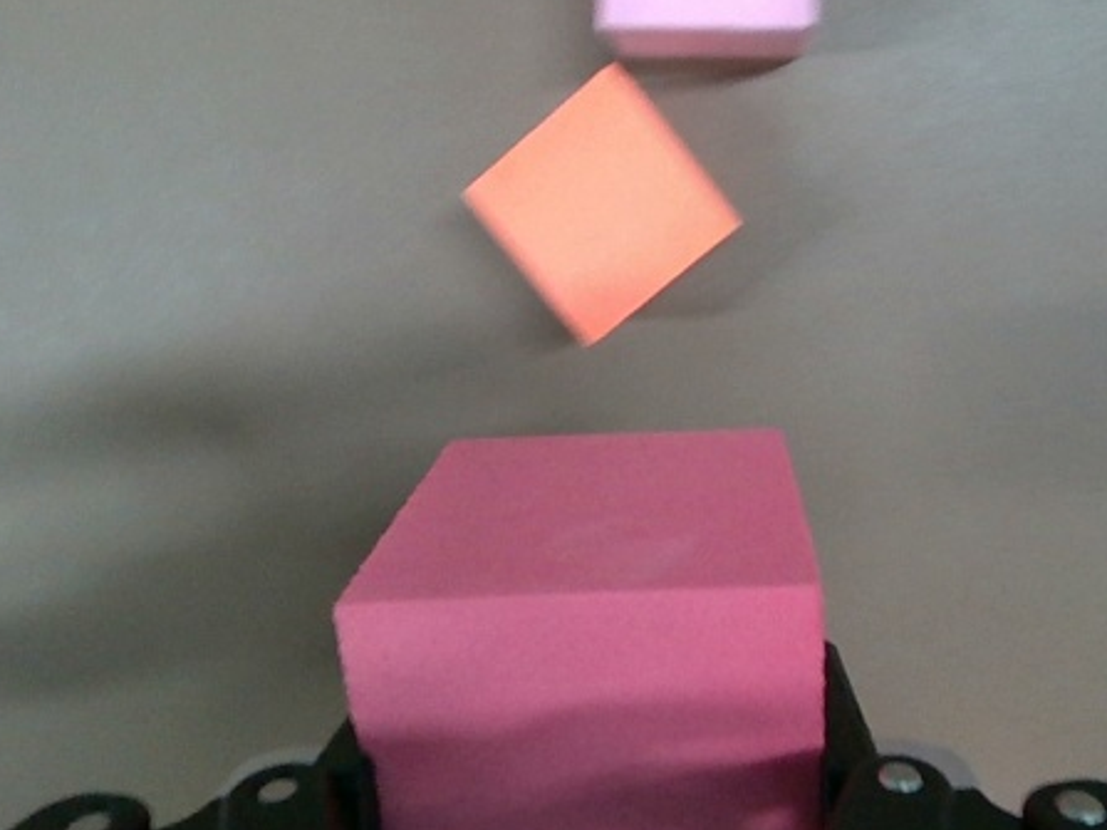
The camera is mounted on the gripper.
For a two-finger grasp, how wide is the orange block @ x=600, y=204 in millimeters? Answer in JSON.
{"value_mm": 63}
How far do you reckon the red block @ x=585, y=687 is from the orange block @ x=600, y=204 in millimeters? Answer in JSON.
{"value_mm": 192}
Which is the closer of the two, the red block @ x=585, y=687 or the orange block @ x=600, y=204? Answer in JSON.
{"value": "red block"}
